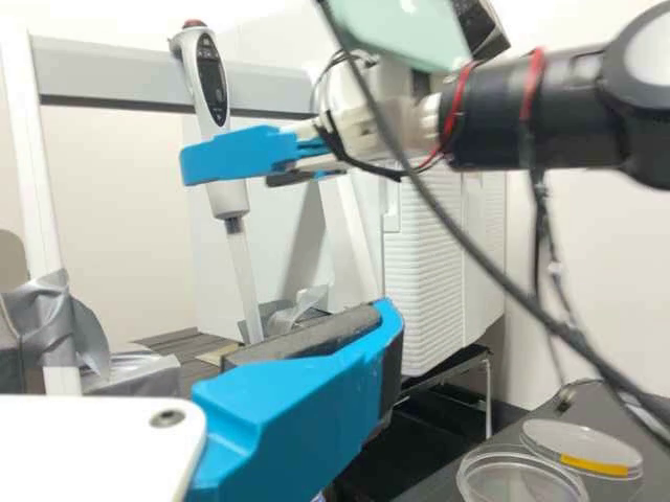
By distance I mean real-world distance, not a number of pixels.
Between the spot at x=208, y=237 and the spot at x=493, y=15, how far is it? Answer in a sentence.
As the crow flies, the spot at x=493, y=15 to the spot at x=208, y=237 is 19.2 inches.
What's the range from the camera to the spot at x=102, y=215? Answer in a sentence.
Looking through the camera, the spot at x=102, y=215 is about 40.6 inches away.
Please report the distance between the lens and the spot at x=493, y=15. Answer in a sentence.
Relative to the camera, the spot at x=493, y=15 sits at a depth of 18.8 inches.
